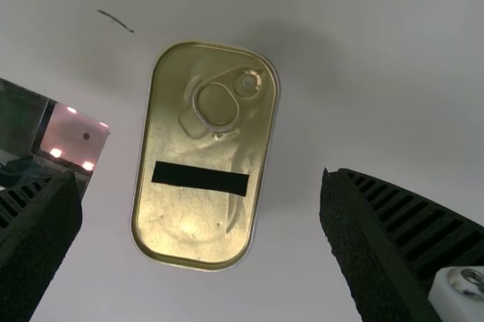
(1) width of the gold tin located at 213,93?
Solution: 7.1 cm.
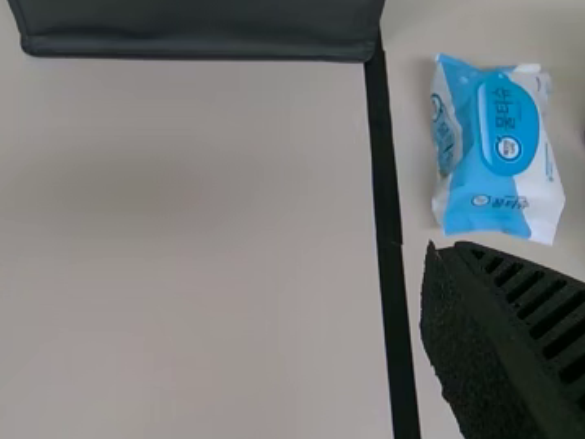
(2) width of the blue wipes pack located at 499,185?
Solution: 8.0 cm.
